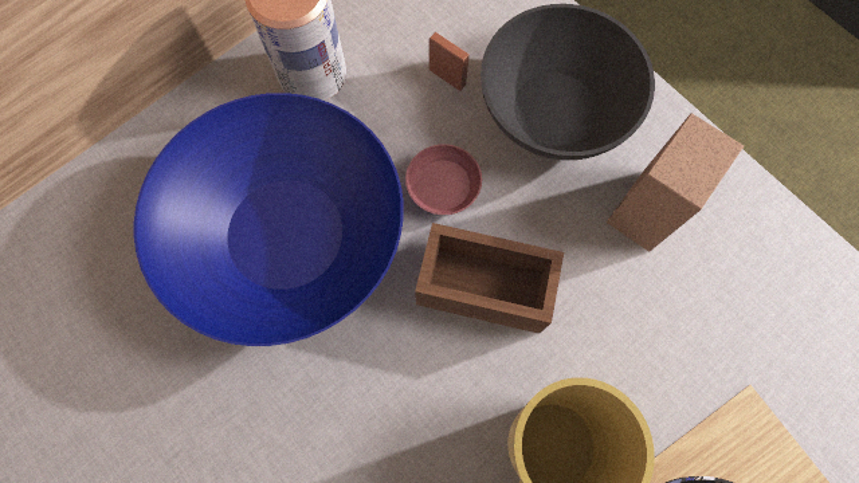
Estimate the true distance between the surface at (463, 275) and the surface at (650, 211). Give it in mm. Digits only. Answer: 162
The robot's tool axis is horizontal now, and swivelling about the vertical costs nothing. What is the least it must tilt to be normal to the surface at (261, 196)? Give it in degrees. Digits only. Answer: 89
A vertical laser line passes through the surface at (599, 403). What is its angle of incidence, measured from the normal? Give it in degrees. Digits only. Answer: 85
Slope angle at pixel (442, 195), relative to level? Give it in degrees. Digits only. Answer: 0
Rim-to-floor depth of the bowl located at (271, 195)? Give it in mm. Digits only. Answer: 56
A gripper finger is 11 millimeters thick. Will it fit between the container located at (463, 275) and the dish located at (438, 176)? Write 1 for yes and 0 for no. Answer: 1
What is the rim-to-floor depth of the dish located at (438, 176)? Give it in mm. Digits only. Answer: 14
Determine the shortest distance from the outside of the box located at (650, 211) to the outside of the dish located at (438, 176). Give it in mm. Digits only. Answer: 117
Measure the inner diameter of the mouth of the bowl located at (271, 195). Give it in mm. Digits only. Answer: 211
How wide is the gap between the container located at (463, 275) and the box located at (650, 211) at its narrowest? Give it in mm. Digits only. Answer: 68
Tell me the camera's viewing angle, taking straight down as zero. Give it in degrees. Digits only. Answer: 17
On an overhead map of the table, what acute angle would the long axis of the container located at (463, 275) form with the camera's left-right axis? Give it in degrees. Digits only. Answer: 13
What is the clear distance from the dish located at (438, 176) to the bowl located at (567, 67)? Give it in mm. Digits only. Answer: 35
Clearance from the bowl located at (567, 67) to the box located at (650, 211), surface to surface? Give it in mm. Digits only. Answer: 25
